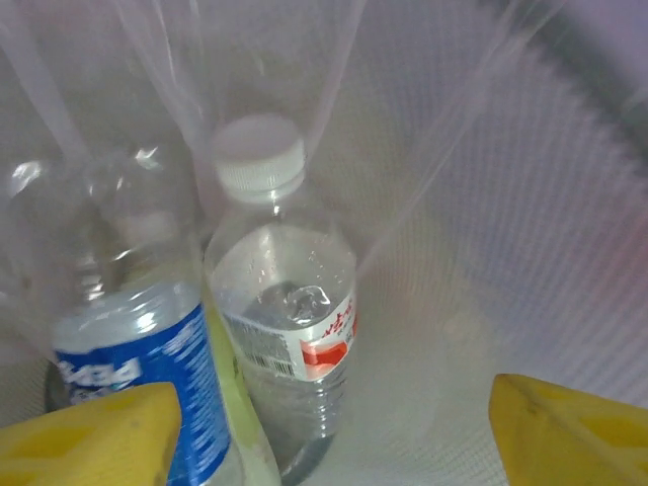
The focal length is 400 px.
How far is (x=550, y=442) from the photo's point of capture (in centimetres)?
6.9

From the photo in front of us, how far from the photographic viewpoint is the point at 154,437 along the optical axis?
83mm

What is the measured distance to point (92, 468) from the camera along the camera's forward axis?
63 millimetres

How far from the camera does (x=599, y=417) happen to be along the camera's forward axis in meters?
0.070

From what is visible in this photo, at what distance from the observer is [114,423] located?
0.233ft

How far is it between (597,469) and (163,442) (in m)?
0.082

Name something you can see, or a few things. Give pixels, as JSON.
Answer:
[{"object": "red-labelled bottle", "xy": [285, 334]}, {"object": "blue-labelled bottle", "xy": [138, 378]}]

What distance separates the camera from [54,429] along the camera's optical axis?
0.236 ft

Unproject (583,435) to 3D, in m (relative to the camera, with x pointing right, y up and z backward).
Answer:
(0.042, -0.031, -0.064)

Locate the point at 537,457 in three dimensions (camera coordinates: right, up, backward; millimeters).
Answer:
(40, -41, -74)

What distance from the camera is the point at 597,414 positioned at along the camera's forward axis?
0.232 ft

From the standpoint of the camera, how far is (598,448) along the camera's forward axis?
60 millimetres

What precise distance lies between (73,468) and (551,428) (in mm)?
79
